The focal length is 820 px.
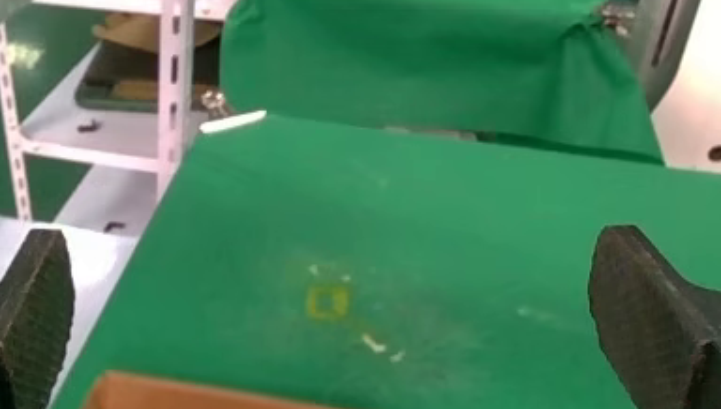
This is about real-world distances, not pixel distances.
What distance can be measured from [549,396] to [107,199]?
63.66 inches

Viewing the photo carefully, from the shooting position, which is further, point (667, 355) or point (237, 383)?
point (237, 383)

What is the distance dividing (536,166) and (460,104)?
1.831 feet

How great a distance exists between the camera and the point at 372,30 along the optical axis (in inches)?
52.42

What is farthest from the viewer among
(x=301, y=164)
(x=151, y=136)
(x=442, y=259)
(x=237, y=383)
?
(x=151, y=136)

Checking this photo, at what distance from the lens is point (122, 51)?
1.994 m

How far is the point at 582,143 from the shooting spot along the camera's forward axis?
1.324 m

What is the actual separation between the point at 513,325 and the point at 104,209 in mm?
1523

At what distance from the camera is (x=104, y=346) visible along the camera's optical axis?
55.9 cm

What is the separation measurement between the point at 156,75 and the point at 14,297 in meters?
1.861

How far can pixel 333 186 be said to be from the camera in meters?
0.772

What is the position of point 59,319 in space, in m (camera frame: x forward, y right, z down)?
(0.136, -0.052, 0.020)

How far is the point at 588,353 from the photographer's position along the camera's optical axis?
625 mm

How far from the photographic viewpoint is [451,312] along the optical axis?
642mm

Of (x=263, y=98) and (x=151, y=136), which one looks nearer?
(x=263, y=98)

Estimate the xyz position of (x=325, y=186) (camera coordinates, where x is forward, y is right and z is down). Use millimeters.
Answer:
(770, -35, -17)

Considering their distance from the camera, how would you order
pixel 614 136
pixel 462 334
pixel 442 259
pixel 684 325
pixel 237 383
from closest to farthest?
1. pixel 684 325
2. pixel 237 383
3. pixel 462 334
4. pixel 442 259
5. pixel 614 136

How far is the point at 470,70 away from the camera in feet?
4.461

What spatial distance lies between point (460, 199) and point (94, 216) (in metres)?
1.378

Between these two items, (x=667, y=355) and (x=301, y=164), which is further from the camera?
(x=301, y=164)

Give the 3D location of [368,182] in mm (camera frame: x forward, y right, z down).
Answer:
(784, 6, -21)

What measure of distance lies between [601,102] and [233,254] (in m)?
0.842

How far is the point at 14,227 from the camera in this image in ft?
2.780
